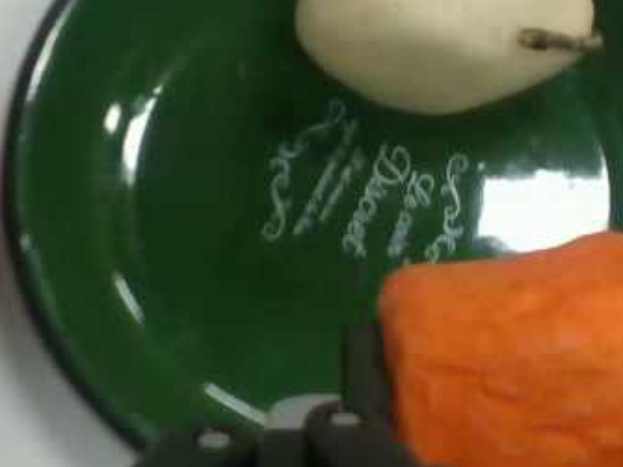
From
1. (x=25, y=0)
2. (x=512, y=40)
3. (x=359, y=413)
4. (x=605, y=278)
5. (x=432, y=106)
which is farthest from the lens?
(x=25, y=0)

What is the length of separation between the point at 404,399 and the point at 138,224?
0.209 meters

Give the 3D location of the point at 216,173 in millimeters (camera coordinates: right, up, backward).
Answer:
(-30, 19, -357)

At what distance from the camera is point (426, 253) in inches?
13.89

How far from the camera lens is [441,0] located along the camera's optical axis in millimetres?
312

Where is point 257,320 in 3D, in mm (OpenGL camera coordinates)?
(-16, -27, -346)

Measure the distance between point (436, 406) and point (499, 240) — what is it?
8.19 inches

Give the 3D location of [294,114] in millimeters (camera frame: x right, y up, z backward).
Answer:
(-5, 39, -364)

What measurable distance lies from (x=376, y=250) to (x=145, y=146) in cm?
8.0

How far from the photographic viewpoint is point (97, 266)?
0.338m

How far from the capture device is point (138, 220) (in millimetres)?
351

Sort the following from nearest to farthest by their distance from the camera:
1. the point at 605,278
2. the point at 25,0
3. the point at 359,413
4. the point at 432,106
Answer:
the point at 359,413 → the point at 605,278 → the point at 432,106 → the point at 25,0

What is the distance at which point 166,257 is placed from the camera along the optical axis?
34.9cm

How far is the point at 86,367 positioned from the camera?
12.19 inches

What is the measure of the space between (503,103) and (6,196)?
15.9cm

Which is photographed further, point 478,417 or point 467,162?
point 467,162

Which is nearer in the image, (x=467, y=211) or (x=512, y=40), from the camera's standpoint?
(x=512, y=40)

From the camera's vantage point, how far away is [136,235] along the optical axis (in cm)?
35.0

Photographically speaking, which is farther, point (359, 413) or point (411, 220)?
point (411, 220)

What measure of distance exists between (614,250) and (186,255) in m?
0.199

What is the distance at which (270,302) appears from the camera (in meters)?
0.347

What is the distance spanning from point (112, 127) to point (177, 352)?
0.074m

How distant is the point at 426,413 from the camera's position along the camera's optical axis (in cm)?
15.2
